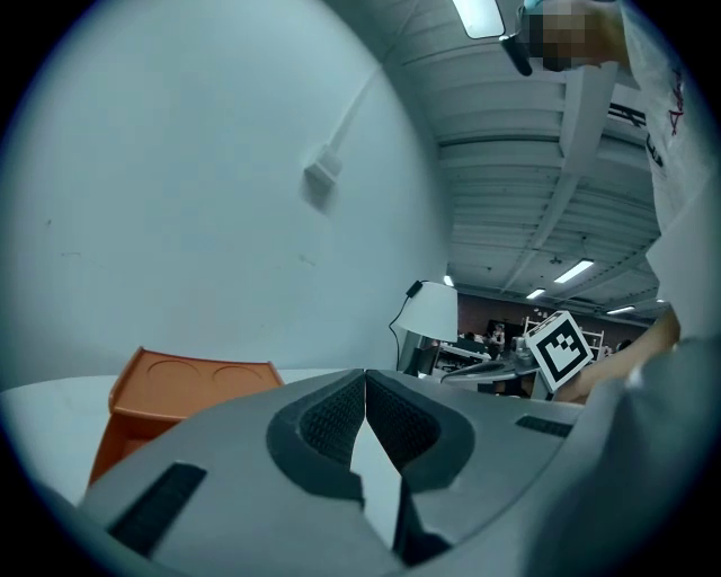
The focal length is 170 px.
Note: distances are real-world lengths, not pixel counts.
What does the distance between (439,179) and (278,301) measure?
1.711 metres

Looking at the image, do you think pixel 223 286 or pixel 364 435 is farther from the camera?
pixel 223 286

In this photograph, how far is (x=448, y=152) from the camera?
4.152 feet

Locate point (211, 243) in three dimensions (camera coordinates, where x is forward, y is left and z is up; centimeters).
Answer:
(26.5, 29.7, 8.0)

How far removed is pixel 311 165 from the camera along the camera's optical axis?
373 mm

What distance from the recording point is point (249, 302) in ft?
1.129

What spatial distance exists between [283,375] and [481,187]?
8.191 feet

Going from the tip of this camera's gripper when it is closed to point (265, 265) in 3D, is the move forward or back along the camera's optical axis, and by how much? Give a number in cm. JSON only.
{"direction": "forward", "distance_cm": 25.4}

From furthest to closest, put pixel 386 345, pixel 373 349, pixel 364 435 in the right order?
1. pixel 386 345
2. pixel 373 349
3. pixel 364 435

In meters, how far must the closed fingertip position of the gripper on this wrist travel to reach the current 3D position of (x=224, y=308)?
0.355

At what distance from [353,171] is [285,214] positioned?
1.014 feet

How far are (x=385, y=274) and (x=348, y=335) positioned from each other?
0.334 meters

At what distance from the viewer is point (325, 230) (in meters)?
0.485

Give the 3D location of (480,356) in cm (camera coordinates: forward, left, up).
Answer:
(295.5, -241.8, -148.4)

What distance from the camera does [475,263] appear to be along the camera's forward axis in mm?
3606

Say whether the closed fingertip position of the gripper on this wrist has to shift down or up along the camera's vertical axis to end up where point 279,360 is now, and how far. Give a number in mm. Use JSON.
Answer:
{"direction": "down", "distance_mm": 154}

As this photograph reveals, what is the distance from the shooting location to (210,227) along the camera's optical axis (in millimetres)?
257

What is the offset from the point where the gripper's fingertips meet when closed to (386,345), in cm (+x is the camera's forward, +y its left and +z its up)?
(82.6, -12.9, -29.3)

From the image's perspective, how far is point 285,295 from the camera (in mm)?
417

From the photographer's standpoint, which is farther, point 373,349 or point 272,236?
point 373,349

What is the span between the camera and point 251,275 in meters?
0.342

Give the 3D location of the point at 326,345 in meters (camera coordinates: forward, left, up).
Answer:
(0.555, 0.125, -0.207)

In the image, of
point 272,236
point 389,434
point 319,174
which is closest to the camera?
point 389,434

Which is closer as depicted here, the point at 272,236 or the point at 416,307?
the point at 272,236

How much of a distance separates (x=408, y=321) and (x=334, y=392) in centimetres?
47.3

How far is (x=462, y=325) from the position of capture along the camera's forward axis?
473.7cm

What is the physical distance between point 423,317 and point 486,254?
3.556 m
